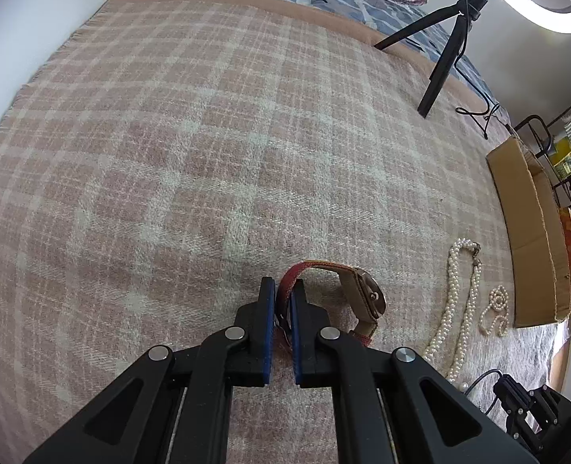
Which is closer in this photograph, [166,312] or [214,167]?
[166,312]

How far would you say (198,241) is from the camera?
0.128 meters

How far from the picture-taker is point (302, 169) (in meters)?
0.160

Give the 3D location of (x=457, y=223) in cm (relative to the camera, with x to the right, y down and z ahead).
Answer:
(16.3, -0.7, 19.1)

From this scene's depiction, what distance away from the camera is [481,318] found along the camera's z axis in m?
0.166

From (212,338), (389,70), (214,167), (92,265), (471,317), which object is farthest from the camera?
(389,70)

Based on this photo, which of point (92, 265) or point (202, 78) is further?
point (202, 78)

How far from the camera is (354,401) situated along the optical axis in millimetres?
48

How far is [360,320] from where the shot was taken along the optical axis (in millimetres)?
122

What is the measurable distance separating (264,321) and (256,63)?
21.2cm

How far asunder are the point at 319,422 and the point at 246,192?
150 mm

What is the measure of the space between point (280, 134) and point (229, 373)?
0.151 metres

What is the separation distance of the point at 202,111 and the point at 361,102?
147 mm

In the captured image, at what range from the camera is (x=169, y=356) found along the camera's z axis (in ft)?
0.206

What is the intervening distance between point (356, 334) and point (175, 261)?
0.341ft

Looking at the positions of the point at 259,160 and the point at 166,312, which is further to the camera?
the point at 259,160

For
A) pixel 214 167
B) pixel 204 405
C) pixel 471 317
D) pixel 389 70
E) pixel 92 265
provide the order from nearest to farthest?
pixel 204 405
pixel 92 265
pixel 214 167
pixel 471 317
pixel 389 70

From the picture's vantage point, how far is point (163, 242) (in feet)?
0.401

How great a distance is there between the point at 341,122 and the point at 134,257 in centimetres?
18.1

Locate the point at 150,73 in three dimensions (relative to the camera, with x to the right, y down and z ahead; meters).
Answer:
(-0.114, -0.134, 0.153)

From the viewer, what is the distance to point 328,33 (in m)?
0.241

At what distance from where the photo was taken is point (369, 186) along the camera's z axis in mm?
172

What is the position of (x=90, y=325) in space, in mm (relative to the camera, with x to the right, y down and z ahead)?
(-107, 53, 96)
